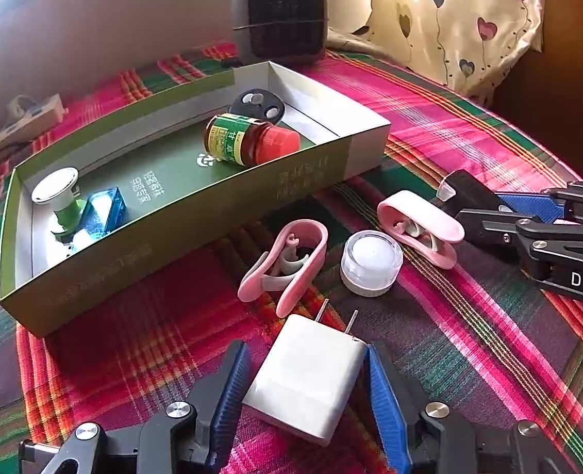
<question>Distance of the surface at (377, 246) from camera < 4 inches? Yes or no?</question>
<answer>no</answer>
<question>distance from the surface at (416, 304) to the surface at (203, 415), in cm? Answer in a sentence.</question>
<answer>The actual distance between the surface at (416, 304) and the surface at (203, 415) is close to 10.9 centimetres.</answer>
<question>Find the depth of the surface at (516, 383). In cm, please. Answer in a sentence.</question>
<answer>Relative to the camera, the surface at (516, 383) sits at a depth of 10.9 centimetres.</answer>
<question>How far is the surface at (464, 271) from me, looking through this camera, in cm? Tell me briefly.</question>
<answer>The depth of the surface at (464, 271) is 15.4 centimetres.</answer>
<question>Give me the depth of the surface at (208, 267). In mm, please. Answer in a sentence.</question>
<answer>The estimated depth of the surface at (208, 267) from the camera is 154 millimetres.</answer>
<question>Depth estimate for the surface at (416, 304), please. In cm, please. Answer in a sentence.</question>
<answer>Looking through the camera, the surface at (416, 304) is about 14.0 centimetres away.</answer>
